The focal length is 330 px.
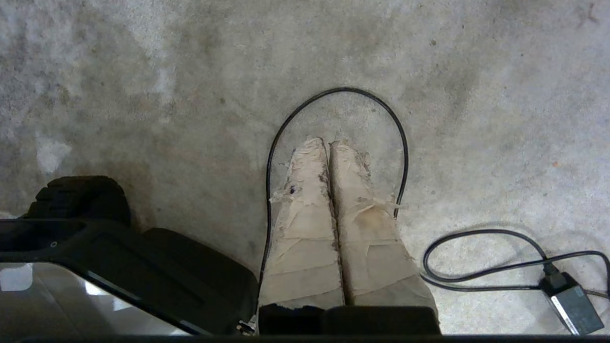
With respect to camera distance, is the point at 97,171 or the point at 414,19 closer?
the point at 414,19

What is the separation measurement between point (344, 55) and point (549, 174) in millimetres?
354

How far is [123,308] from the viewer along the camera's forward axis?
283mm

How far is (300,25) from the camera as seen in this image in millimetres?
433

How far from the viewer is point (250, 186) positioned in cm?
50.5

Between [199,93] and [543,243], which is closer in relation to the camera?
[199,93]

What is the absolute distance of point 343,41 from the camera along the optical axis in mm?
437

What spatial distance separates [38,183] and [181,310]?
1.265 feet

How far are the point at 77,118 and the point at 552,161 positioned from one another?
70.6cm

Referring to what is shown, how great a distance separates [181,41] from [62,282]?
32.3 cm

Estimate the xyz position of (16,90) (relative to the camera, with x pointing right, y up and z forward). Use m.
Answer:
(-0.422, 0.119, 0.467)

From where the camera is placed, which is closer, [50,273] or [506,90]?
[50,273]

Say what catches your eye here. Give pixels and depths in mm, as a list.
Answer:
- power adapter (574,303): 521 mm

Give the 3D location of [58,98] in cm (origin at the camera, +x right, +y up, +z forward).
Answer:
(-36.1, 10.8, 47.0)

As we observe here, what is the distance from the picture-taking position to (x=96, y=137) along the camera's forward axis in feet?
1.60

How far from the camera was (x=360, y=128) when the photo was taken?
1.546 feet

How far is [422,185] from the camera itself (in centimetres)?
49.5

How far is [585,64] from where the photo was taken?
0.44 m
